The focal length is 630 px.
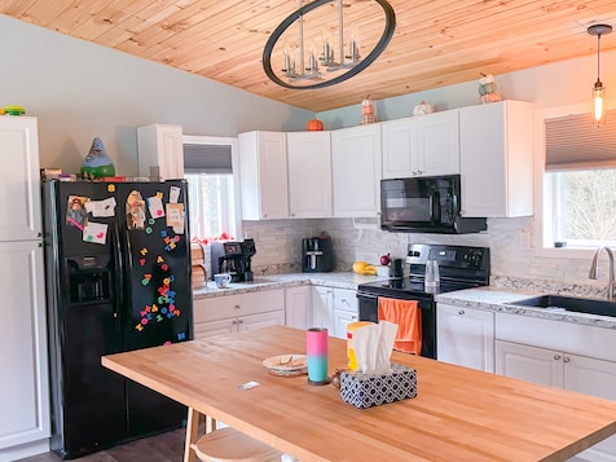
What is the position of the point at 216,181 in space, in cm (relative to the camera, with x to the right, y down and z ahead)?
(-76, -41, 526)

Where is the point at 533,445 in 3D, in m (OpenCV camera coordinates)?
(0.56, 0.53, 1.56)

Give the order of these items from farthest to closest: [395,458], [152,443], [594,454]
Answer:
[152,443] → [594,454] → [395,458]

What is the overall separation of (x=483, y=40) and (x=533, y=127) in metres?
0.70

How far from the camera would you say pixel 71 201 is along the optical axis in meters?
3.78

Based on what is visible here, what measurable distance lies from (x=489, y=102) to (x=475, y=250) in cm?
105

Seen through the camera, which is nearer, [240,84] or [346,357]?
[346,357]

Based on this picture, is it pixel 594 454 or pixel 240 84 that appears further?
pixel 240 84

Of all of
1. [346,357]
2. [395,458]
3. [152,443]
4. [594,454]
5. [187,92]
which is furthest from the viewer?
[187,92]

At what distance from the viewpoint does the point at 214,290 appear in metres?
4.62

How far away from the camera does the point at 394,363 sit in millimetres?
2225

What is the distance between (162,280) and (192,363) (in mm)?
1704

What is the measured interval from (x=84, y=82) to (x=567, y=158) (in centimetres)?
333

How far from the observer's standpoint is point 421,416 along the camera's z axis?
1.82 metres

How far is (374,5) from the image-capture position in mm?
3538

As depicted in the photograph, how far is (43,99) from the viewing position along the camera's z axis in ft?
14.3

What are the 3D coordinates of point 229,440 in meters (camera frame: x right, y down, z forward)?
(-0.28, 0.76, 2.29)

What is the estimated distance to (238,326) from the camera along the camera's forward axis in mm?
4725

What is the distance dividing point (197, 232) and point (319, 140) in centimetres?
125

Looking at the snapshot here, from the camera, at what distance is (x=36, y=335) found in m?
3.90

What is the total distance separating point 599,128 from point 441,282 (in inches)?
58.5

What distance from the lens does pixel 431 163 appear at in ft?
14.4

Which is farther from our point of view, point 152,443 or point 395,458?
point 152,443
